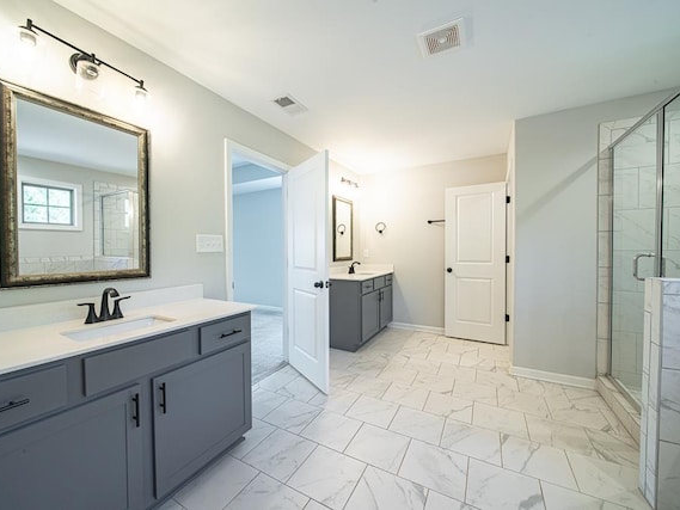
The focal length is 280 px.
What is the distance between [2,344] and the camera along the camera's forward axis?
1076 mm

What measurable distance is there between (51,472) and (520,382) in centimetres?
315

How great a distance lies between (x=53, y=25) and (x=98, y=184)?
76 cm

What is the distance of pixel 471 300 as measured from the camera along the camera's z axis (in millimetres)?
3747

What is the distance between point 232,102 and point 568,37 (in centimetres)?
233

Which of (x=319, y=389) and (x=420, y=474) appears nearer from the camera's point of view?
(x=420, y=474)

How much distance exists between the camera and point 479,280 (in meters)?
3.69

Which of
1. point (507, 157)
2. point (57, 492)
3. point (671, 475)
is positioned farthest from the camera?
point (507, 157)

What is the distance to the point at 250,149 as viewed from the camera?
2489mm

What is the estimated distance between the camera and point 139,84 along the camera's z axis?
5.52ft

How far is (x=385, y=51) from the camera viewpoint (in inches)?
70.0

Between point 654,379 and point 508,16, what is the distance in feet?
6.53

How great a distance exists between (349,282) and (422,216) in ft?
5.37

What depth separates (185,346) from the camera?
4.57ft

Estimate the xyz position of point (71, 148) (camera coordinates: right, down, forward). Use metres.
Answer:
(-1.42, -0.56, 1.47)

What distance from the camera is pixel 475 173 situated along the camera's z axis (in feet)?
12.6

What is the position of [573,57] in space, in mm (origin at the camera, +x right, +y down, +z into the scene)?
(1523, -1291, 1859)

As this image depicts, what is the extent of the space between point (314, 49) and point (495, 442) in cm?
272

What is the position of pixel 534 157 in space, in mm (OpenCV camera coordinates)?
(1812, -913, 2643)

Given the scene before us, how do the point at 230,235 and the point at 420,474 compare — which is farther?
the point at 230,235

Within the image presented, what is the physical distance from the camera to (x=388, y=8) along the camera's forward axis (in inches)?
57.7

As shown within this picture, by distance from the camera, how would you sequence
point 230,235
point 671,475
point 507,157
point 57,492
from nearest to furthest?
point 57,492 → point 671,475 → point 230,235 → point 507,157

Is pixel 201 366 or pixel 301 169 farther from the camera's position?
pixel 301 169
